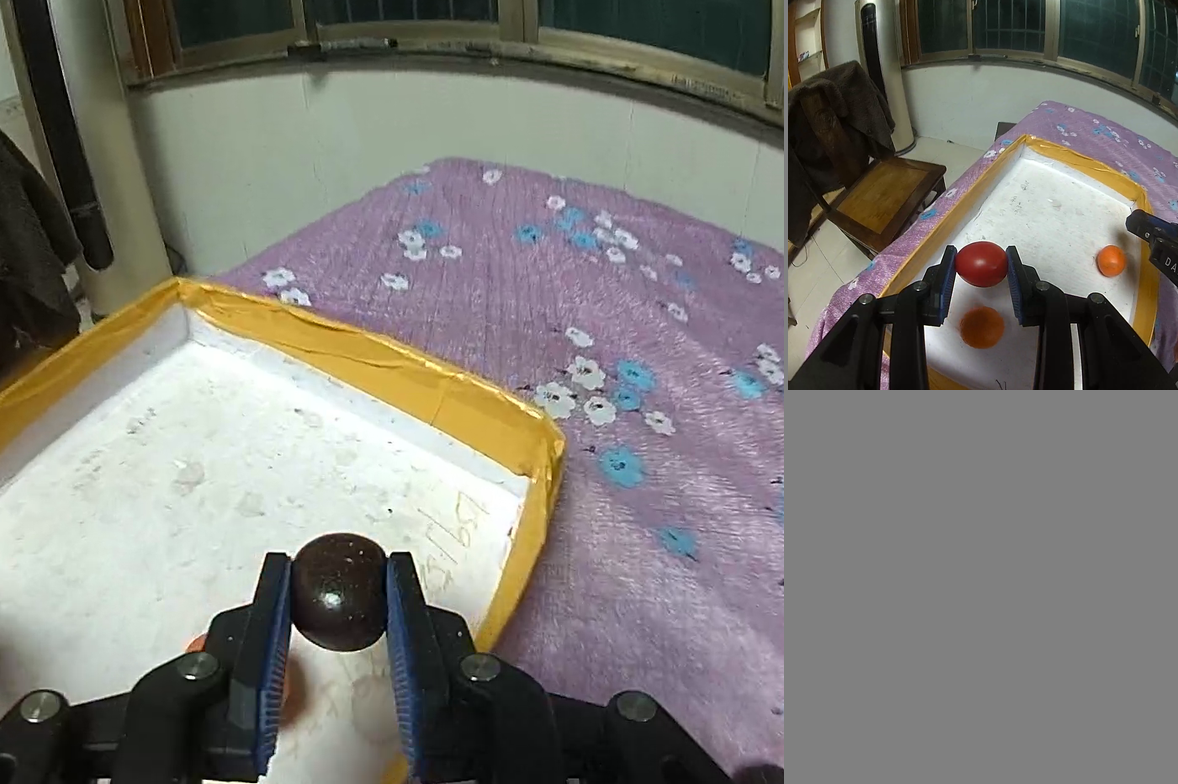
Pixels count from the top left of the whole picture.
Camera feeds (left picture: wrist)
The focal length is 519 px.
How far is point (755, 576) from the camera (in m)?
0.158
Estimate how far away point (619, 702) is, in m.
0.061
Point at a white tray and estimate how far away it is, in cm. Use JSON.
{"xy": [137, 491], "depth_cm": 21.7}
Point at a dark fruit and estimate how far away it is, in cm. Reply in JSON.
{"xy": [339, 590], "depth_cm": 10.5}
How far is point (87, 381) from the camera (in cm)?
24.3
